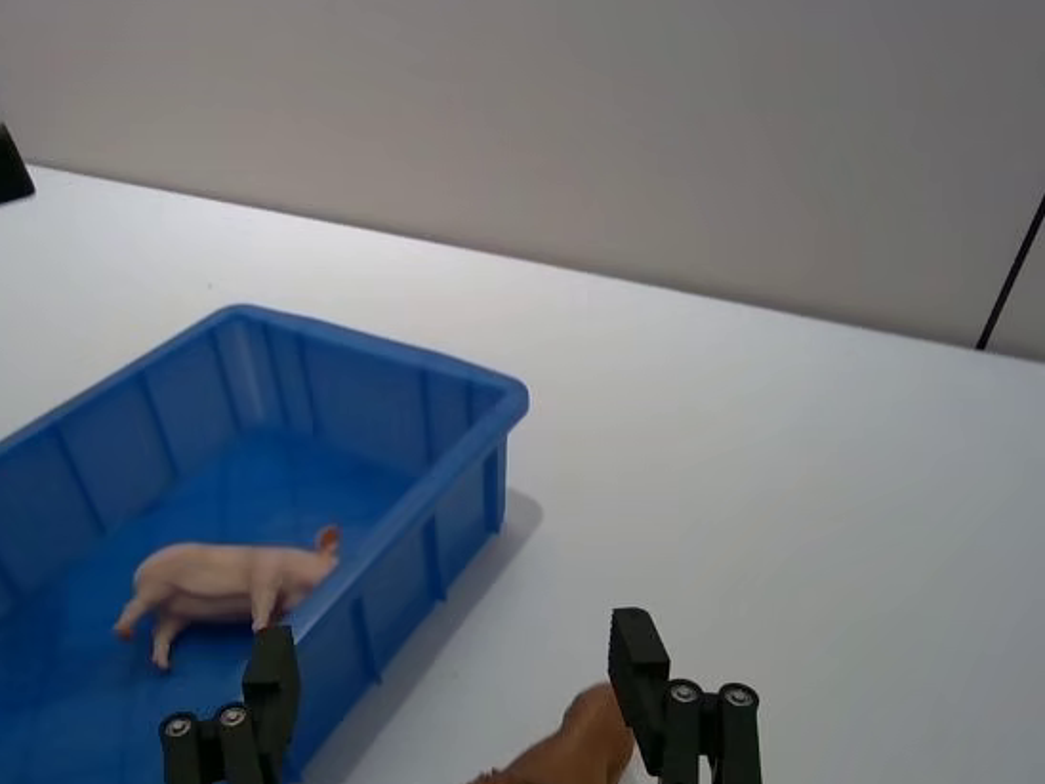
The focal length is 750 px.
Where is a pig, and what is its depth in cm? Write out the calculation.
Location: (191, 580)
Endpoints: (114, 631), (338, 533)
Apparent size = √((338 - 114)² + (631 - 533)²) = 244 px
Actual size ≈ 10.5 cm
Depth = focal length · actual size / apparent size = 750 · 10.5 / 244 = 32.3 cm
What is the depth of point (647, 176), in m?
0.507
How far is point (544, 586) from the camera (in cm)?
32.8
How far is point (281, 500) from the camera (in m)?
0.379
